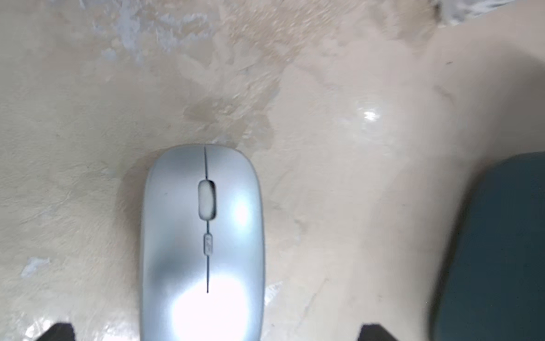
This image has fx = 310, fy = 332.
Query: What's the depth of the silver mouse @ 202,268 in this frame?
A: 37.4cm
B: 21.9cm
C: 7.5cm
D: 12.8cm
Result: D
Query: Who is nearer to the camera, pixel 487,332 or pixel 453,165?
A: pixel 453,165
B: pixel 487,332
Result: B
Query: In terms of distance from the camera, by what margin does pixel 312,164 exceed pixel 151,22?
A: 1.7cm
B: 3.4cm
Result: B
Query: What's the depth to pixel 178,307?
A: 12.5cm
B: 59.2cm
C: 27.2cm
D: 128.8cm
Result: A
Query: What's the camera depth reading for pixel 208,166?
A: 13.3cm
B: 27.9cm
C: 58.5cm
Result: A
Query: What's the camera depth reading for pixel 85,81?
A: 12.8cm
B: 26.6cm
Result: A
